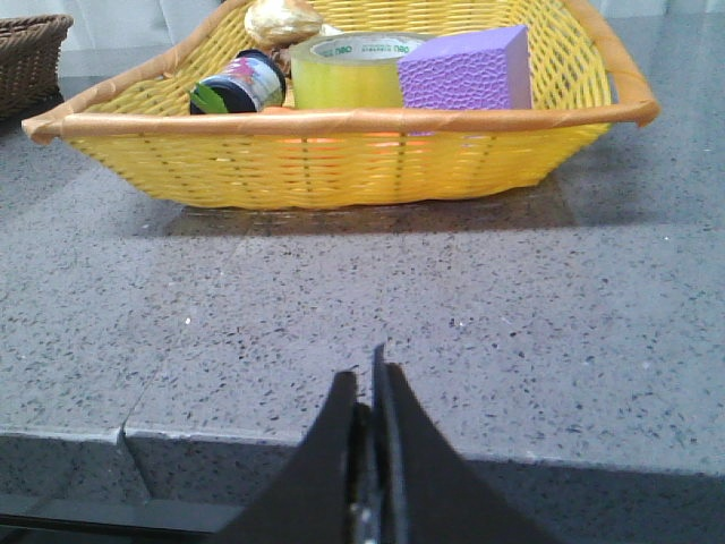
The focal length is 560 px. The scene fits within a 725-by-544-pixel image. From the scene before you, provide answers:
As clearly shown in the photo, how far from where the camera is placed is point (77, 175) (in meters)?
0.393

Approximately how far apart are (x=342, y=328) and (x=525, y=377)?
73 mm

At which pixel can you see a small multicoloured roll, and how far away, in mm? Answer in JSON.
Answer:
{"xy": [240, 85], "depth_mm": 362}

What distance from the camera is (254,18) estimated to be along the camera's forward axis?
47.7 centimetres

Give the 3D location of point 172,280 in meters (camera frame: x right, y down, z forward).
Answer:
(-0.089, 0.010, 0.269)

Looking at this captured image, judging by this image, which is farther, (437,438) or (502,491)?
(502,491)

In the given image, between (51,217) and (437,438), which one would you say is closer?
(437,438)

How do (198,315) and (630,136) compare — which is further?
(630,136)

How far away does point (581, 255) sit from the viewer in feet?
0.841

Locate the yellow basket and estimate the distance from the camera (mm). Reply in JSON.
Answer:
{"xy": [340, 159], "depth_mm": 267}

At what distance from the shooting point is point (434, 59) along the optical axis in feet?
0.940

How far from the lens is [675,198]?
0.292 meters

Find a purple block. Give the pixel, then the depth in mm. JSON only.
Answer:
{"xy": [467, 70], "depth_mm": 282}

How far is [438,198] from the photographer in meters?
0.300

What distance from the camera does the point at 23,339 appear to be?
0.789 feet

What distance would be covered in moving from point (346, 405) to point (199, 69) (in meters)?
0.397

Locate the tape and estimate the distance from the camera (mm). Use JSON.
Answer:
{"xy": [346, 70], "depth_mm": 349}

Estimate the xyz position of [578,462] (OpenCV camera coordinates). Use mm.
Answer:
(65, 61, 168)

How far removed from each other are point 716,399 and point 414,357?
0.326ft

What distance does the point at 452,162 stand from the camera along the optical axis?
0.265 meters

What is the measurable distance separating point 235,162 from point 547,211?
0.162 m
